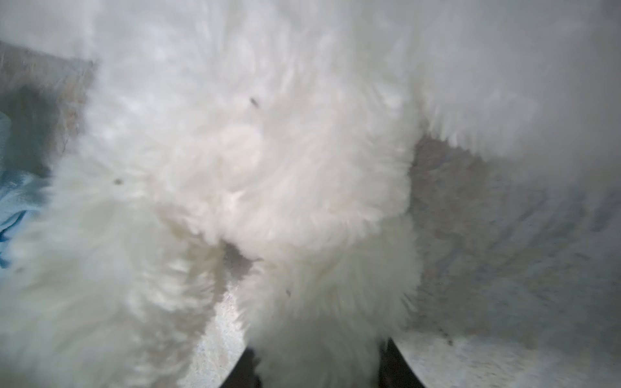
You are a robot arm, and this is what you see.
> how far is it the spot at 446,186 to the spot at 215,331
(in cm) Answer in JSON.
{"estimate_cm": 16.4}
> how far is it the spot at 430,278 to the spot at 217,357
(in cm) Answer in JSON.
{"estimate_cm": 14.3}
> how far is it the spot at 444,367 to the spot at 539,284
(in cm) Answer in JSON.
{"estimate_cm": 6.0}
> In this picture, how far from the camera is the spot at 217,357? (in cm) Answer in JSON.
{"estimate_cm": 14.4}
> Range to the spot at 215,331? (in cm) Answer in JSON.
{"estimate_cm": 14.4}
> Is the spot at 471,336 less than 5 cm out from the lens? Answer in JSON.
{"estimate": false}
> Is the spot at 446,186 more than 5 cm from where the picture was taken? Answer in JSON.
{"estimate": true}
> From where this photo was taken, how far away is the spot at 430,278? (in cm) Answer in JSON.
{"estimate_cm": 11.4}
